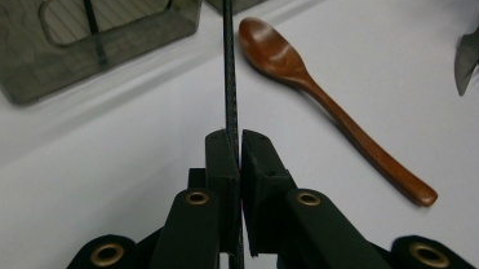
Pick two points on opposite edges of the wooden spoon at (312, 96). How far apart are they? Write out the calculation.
True size ≈ 18.4 cm
Endpoints: (240, 23), (422, 206)
Size in pixels = √((422 − 240)² + (206 − 23)²) = 258 px
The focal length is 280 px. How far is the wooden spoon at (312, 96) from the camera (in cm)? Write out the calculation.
Depth = focal length × true size ÷ size in pixels = 280 × 18.4 ÷ 258 = 20.0 cm
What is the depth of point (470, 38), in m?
0.29
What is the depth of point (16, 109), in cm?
17.9
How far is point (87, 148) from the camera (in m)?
0.17
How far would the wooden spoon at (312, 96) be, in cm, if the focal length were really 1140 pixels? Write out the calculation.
Depth = focal length × true size ÷ size in pixels = 1140 × 18.4 ÷ 258 = 81.3 cm
